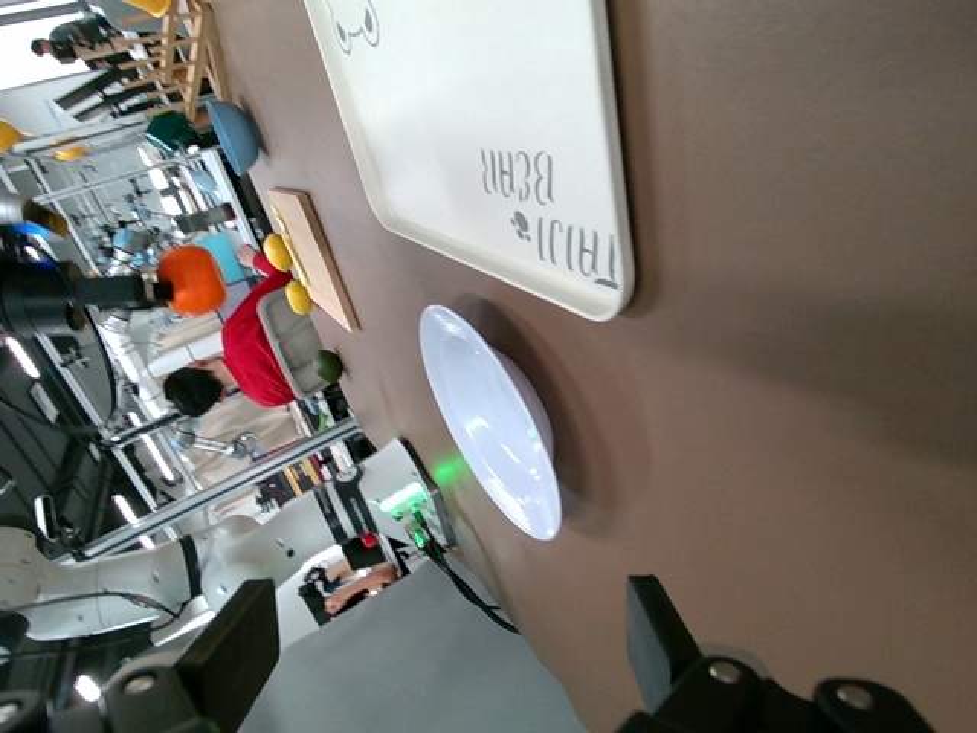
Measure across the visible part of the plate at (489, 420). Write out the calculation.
Real size ≈ 20.3 cm
Edge pixels: (440, 306), (555, 536)
Size in the image = sqrt((555 - 440)^2 + (536 - 306)^2) = 257 px
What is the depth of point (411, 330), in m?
0.719
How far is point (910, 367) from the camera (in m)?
0.189
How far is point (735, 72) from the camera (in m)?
0.199
